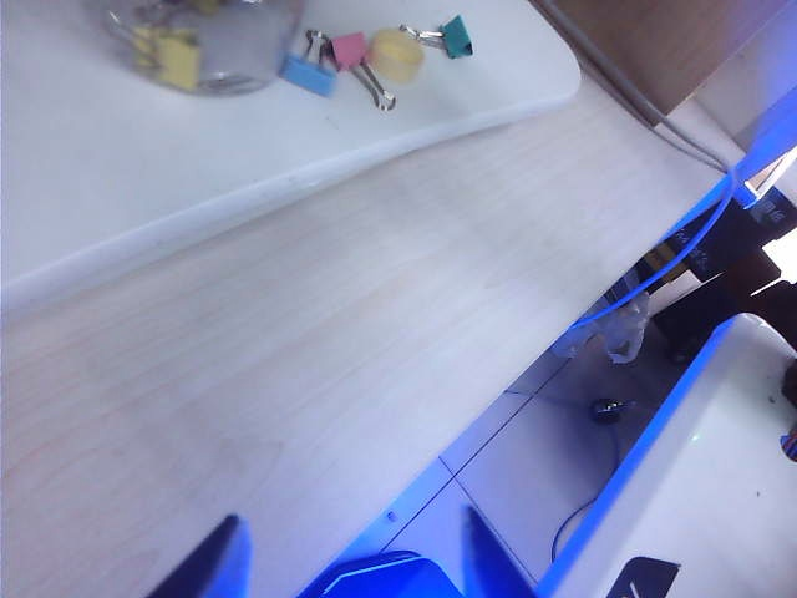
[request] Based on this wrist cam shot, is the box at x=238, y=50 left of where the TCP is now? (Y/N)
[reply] Y
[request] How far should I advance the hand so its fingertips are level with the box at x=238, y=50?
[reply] approx. 26.0 cm
